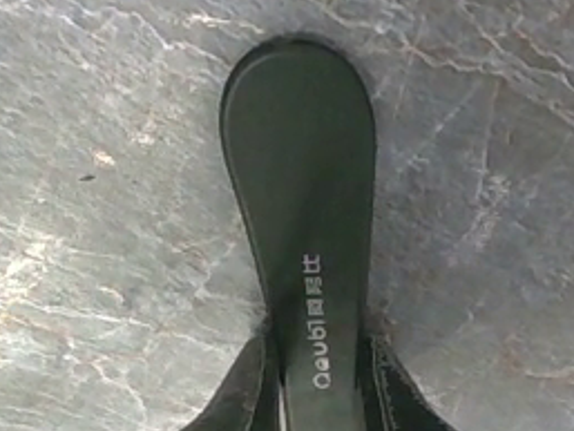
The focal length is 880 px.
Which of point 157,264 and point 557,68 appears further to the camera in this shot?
point 157,264

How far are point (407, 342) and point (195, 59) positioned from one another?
0.061m

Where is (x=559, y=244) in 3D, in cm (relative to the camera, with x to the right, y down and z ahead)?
(4.2, 0.5, 13.3)

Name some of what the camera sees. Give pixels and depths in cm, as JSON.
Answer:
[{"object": "slim black plastic handled comb", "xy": [304, 199], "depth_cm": 12.8}]

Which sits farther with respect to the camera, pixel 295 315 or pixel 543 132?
pixel 295 315

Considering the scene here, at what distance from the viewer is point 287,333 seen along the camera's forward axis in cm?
14.5

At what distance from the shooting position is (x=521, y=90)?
118 millimetres

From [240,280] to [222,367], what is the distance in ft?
0.069

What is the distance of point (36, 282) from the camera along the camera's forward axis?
5.66 inches

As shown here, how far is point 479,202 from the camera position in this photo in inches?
5.09

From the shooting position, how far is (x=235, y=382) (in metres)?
0.121

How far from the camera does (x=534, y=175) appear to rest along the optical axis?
0.126 metres

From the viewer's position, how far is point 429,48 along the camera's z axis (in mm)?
115

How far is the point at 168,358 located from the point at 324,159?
5.1 centimetres

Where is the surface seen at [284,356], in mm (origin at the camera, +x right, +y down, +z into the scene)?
(0, 24, 148)

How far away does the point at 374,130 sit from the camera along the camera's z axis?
12.1cm

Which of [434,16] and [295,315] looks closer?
[434,16]

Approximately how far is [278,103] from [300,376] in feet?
0.174
